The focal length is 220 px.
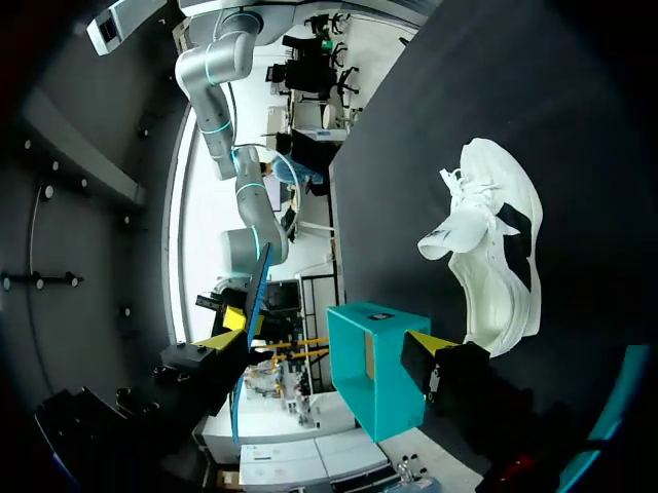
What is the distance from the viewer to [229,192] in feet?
9.938

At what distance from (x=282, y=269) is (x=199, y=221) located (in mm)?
1486

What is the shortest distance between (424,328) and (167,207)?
338.1 cm

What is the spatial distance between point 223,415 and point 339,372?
3.513 m

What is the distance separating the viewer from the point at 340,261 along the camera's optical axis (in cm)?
99.8

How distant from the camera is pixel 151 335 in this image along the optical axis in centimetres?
220.8

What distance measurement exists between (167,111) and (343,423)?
19.184 ft

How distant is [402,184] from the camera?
1.607 ft

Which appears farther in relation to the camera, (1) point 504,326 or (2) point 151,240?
(2) point 151,240

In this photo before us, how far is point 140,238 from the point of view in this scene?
2300 millimetres

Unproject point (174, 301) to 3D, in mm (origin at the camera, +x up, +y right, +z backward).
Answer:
(-688, -2112, -2411)

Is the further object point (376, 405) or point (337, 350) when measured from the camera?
point (337, 350)

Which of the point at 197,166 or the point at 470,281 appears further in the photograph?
the point at 197,166

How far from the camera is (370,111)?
0.591 meters

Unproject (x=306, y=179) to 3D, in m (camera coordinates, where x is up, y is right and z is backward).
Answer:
(0.868, -0.240, -2.491)

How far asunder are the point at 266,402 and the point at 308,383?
0.966m

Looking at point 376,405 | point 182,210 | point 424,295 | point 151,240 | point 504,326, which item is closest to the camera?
point 504,326

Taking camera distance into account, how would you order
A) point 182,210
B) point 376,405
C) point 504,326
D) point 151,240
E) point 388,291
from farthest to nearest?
1. point 182,210
2. point 151,240
3. point 388,291
4. point 376,405
5. point 504,326

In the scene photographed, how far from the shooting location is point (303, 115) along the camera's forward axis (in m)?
3.327

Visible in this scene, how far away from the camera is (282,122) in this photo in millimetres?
3341

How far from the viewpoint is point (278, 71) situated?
1909 mm

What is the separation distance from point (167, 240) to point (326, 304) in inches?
100.60

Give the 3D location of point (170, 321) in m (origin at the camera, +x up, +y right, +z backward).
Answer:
(-0.971, -2.167, -2.316)
